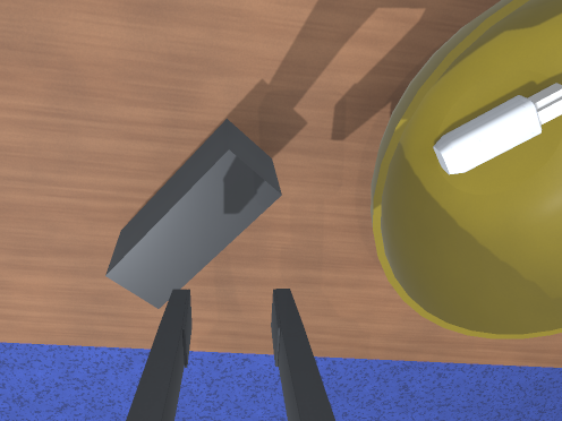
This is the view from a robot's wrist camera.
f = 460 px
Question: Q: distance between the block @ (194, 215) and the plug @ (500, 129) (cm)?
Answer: approximately 13.7 centimetres

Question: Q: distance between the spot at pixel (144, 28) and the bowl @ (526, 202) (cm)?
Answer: approximately 20.0 centimetres

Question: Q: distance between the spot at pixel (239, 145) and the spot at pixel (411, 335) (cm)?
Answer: approximately 17.3 centimetres

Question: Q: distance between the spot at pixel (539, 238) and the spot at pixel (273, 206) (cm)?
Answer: approximately 13.4 centimetres

